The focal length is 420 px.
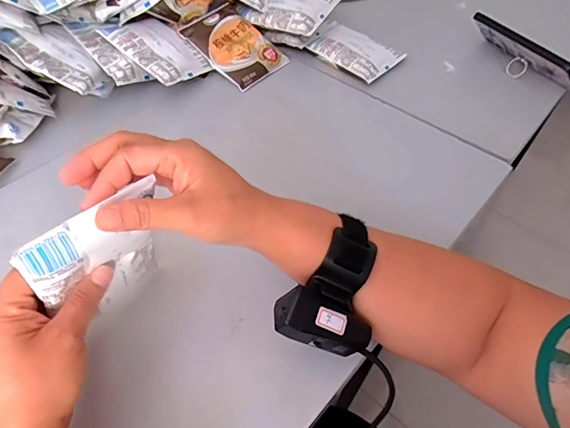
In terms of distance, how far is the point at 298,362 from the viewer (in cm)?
33.7

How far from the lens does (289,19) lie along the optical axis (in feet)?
1.952

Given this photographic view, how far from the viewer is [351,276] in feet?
1.008

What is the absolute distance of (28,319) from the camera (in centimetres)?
26.2

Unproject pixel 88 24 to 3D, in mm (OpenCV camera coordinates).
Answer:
(-264, -255, 560)

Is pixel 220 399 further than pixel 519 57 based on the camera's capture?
No

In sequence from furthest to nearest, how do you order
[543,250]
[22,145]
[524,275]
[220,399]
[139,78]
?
[524,275]
[543,250]
[139,78]
[22,145]
[220,399]

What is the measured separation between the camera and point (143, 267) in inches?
13.57

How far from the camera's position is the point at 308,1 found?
0.614m

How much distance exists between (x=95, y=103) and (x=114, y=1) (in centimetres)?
13.7

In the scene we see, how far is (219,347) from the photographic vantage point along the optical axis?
13.82 inches

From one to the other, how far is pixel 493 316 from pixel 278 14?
497mm

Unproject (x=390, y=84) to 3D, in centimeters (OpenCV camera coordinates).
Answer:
(20.7, -25.3, 81.7)

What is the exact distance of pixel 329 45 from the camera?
61.1 cm

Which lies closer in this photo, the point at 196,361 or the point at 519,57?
the point at 196,361

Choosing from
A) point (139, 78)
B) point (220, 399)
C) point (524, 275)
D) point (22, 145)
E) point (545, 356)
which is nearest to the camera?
point (545, 356)

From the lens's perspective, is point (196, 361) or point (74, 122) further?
point (74, 122)

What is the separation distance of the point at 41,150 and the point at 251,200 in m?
0.337

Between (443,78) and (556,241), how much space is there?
3.338 feet

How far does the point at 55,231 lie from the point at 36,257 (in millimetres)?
18

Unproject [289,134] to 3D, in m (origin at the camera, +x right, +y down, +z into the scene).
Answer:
(0.006, -0.098, 0.516)

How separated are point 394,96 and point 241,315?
59.6cm

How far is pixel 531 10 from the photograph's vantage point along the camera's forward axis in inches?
44.16
